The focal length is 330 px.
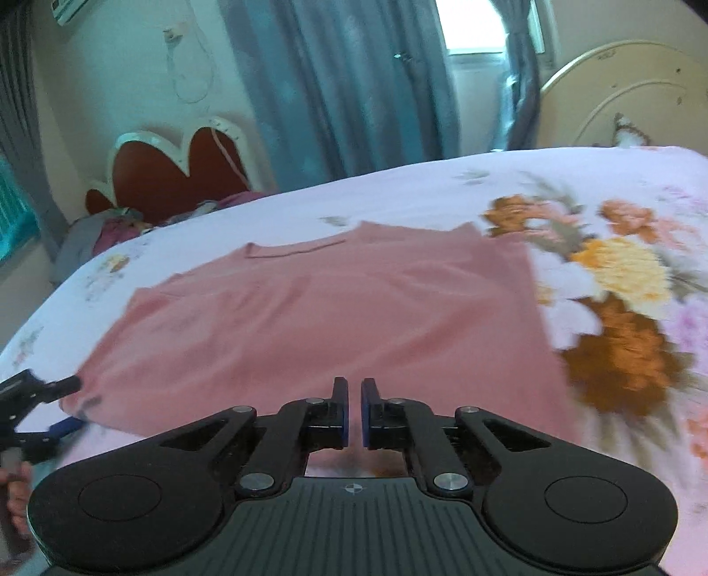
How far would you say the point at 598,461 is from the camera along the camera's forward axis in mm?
53

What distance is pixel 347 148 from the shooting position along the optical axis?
127.1cm

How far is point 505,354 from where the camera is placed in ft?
0.714

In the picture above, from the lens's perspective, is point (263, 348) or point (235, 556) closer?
point (235, 556)

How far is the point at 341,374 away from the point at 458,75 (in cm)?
131.5

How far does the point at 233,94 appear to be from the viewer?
1201 mm

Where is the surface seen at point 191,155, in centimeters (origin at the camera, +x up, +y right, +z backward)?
(76.4, -80.6, -137.5)

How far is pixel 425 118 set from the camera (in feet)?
3.649

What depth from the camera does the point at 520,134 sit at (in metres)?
1.038

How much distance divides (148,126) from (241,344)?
5.653 feet

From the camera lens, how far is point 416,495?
5.5 cm

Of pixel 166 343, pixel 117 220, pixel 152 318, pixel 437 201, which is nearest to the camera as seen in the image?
pixel 166 343

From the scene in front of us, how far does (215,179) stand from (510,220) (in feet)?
4.905

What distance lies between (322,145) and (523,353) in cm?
129.5

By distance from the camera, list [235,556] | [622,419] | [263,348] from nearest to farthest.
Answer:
[235,556] → [622,419] → [263,348]

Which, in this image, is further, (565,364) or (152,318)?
(152,318)

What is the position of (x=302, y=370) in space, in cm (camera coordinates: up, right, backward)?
(-4.8, -4.0, -25.6)

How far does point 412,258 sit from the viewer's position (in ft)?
1.091

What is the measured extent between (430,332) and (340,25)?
128.4 cm

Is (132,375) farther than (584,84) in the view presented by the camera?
No

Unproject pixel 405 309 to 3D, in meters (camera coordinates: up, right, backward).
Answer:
(-0.001, 0.044, -0.280)

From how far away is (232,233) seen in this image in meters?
0.523

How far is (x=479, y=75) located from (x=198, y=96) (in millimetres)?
1262
